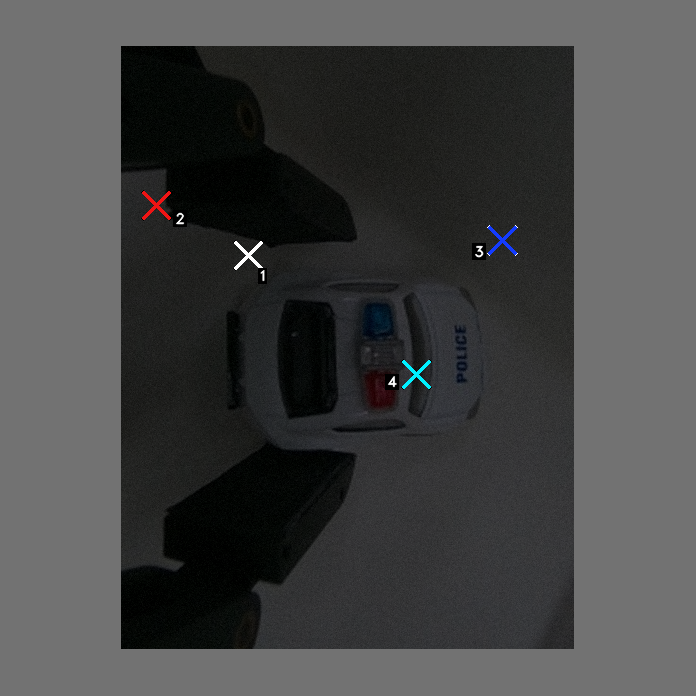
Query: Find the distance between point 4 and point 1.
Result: About 5.9 centimeters
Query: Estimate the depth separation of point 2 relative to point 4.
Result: About 2.2 centimeters
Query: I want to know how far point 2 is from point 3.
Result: About 9.3 centimeters
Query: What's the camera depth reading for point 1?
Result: About 11.4 centimeters
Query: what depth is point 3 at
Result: About 10.2 centimeters
